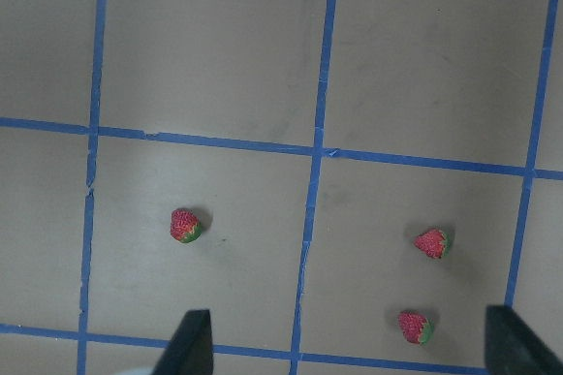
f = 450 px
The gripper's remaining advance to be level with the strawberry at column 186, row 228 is 0.308 metres.
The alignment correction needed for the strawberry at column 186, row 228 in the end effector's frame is 0.147 metres to the left and 0.050 metres down.
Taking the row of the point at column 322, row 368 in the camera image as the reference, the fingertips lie above it.
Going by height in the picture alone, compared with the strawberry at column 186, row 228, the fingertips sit lower.
